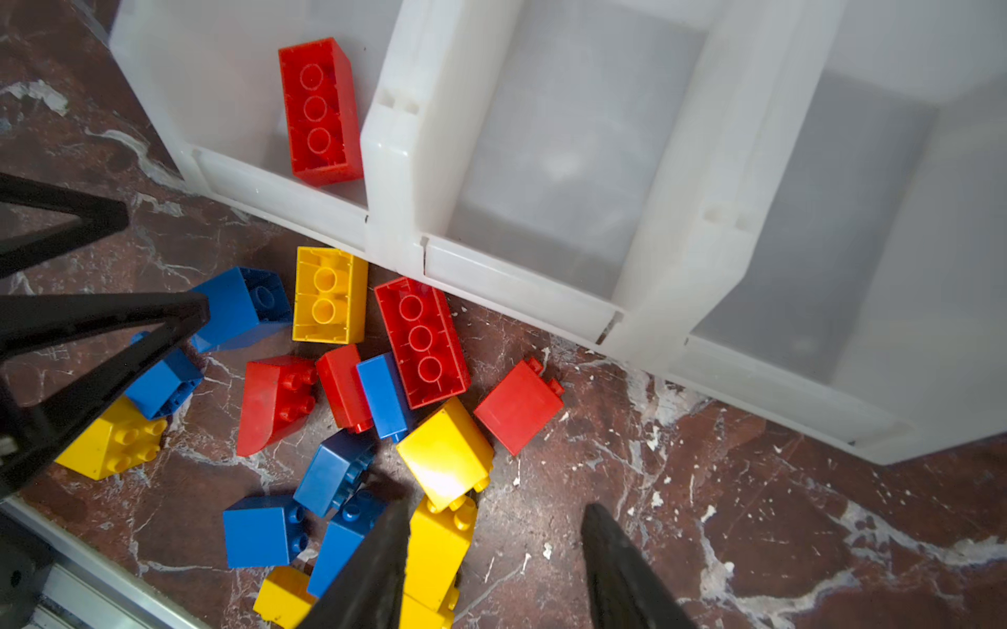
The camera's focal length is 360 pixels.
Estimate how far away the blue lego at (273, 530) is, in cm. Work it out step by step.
Actual size ≈ 4.3 cm
Opposite edges: (225, 535), (303, 527)
Size in pixels = √((303 - 225)² + (535 - 527)²) = 78 px
Distance from the camera = focal length × actual size / size in pixels = 360 × 4.3 / 78 = 19.8 cm
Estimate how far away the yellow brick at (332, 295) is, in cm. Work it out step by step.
Actual size ≈ 3.7 cm
Opposite edges: (295, 293), (365, 298)
Size in pixels = √((365 - 295)² + (298 - 293)²) = 70 px
Distance from the camera = focal length × actual size / size in pixels = 360 × 3.7 / 70 = 19.0 cm
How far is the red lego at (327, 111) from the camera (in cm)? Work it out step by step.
Actual size ≈ 3.6 cm
Opposite edges: (286, 117), (356, 108)
Size in pixels = √((356 - 286)² + (117 - 108)²) = 71 px
Distance from the camera = focal length × actual size / size in pixels = 360 × 3.6 / 71 = 18.3 cm
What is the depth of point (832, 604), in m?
0.190
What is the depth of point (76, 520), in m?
0.234
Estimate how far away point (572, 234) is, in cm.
19.8
